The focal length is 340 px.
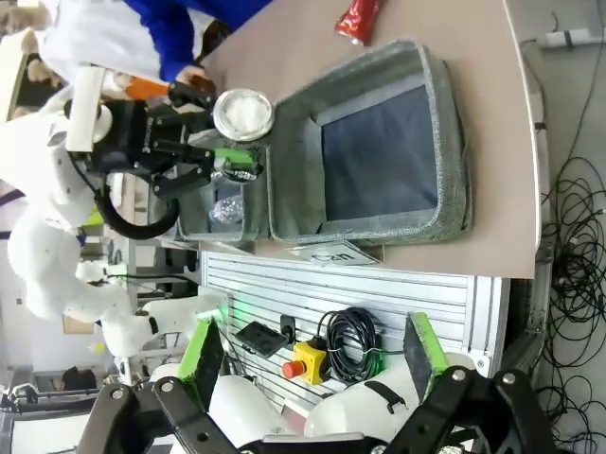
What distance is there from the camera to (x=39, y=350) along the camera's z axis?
425.0 centimetres

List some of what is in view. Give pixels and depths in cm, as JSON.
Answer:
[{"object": "basket", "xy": [445, 113], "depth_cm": 32.4}]

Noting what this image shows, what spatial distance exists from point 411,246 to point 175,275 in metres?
2.51

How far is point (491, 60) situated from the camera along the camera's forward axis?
1.083 feet

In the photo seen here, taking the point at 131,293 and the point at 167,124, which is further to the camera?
the point at 131,293

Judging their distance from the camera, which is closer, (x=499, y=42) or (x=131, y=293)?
(x=499, y=42)

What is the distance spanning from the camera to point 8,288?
4.05 meters

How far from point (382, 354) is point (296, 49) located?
609 mm

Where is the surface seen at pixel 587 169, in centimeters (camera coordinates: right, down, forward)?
(103.4, -23.5, 92.6)

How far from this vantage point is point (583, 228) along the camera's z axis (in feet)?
3.09

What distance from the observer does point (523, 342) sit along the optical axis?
96.5 centimetres

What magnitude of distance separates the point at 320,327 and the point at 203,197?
1.412 feet

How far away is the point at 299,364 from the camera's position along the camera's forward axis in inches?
27.94

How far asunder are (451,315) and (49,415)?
479.7 cm

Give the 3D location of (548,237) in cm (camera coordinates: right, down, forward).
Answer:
(91.5, 1.4, 105.2)

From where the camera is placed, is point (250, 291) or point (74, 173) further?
point (250, 291)

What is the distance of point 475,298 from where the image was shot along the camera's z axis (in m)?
0.49

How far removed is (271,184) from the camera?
1.719 ft
